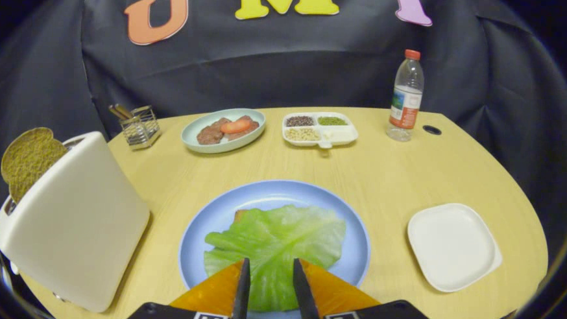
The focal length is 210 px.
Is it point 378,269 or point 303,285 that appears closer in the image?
point 303,285

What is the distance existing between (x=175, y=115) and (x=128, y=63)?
36.3 cm

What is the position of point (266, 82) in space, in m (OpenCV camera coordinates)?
(-0.056, -0.316, 0.694)

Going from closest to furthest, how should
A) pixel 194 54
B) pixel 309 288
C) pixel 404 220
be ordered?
pixel 309 288 → pixel 404 220 → pixel 194 54

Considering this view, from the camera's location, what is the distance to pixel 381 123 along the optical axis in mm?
520

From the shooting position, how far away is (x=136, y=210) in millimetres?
222

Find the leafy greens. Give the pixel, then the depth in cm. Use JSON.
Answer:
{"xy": [274, 244], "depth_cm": 19.7}

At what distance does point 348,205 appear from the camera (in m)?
0.237

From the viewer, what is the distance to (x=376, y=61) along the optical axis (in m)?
0.629

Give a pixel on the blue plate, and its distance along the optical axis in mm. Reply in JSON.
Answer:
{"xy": [355, 238], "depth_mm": 206}

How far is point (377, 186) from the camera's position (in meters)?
0.306

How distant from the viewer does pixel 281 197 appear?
285 millimetres

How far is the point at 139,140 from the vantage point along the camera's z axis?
45.1 cm

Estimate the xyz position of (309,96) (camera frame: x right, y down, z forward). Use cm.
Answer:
(9.3, -26.1, 72.5)

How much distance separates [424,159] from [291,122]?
324 mm

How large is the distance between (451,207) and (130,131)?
27.70 inches

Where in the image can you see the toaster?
(76,225)

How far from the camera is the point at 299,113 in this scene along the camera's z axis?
0.541 meters

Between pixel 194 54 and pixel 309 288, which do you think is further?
pixel 194 54

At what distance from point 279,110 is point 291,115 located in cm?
10.5
